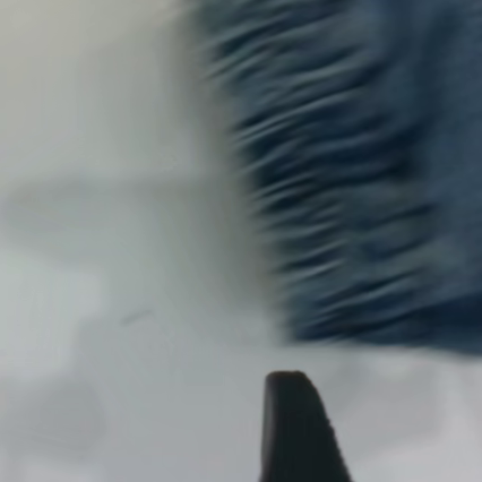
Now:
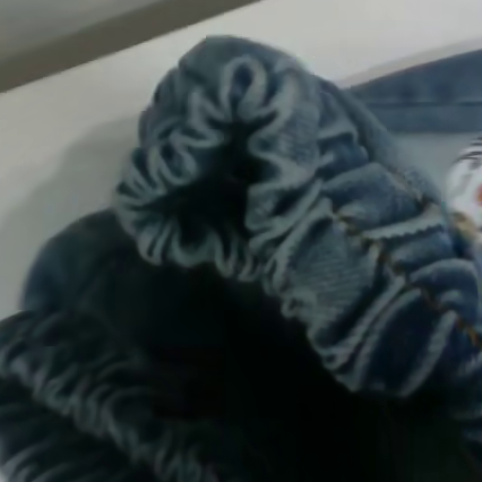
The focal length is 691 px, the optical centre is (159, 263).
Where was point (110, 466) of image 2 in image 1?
on the gripper
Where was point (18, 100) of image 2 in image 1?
out of view
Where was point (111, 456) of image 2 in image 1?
on the gripper
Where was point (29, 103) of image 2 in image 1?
out of view
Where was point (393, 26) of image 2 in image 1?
out of view
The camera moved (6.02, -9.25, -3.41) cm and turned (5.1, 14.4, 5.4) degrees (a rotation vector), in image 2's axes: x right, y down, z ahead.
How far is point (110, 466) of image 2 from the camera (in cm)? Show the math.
Same point in image 1: it moves with the camera, so can't triangulate
Depth by eye ≈ 9.4 cm
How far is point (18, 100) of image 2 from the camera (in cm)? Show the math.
Same point in image 1: out of view, so can't triangulate
Depth by eye ≈ 32.8 cm
